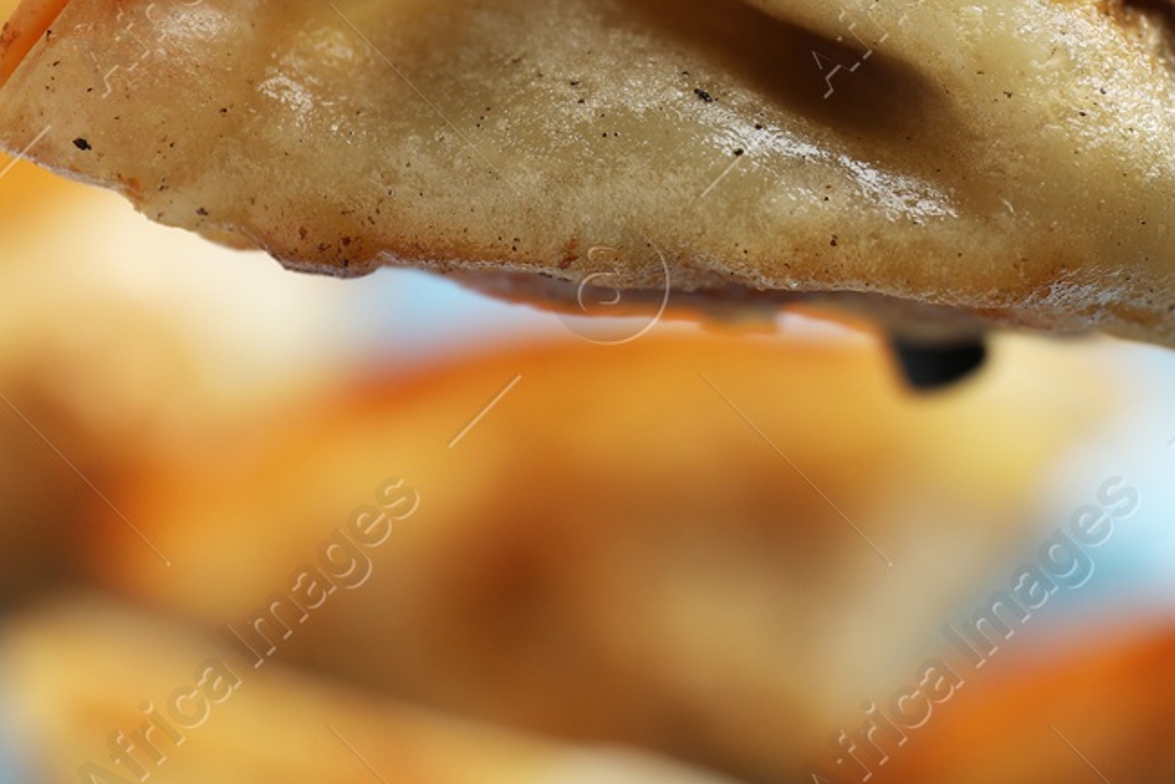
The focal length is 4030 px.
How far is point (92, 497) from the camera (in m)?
0.34
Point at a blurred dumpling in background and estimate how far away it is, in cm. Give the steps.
Position in the image: (618, 530)
Edges: (98, 564), (1051, 512)
Size in pixels = √((1051 - 98)² + (564 - 512)²) = 954 px
True size ≈ 7.8 cm
Distance from the camera = focal length · true size / size in pixels = 4030 · 7.8 / 954 = 32.9 cm
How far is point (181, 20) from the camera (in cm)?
18.5
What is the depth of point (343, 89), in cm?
18.7
